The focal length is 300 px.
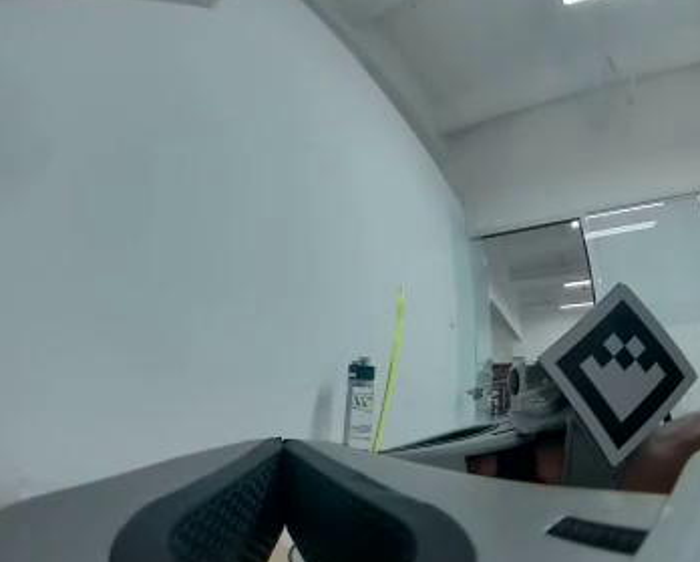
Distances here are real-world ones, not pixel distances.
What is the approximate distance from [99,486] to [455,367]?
200.3cm

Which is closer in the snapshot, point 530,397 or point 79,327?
point 530,397

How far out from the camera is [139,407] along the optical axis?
1.305 ft

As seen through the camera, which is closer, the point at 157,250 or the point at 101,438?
the point at 101,438

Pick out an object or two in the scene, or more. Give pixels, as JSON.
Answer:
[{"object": "stick", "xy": [393, 369]}]

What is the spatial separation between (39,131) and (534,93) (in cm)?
344.9

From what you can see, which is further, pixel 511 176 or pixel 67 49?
pixel 511 176

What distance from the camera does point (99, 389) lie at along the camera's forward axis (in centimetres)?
34.9

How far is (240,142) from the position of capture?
0.655m

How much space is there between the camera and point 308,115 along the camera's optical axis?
0.906 metres

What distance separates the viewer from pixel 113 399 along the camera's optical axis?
0.364 m

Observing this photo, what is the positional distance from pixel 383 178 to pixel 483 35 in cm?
186.8

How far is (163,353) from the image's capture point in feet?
1.470

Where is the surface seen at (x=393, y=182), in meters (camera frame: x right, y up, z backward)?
(0.207, 0.453, -1.383)

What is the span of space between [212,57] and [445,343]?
5.534ft

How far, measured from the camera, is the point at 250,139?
2.239 ft

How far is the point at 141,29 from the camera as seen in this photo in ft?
1.466

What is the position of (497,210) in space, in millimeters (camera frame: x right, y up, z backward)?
(1409, 655, -2791)
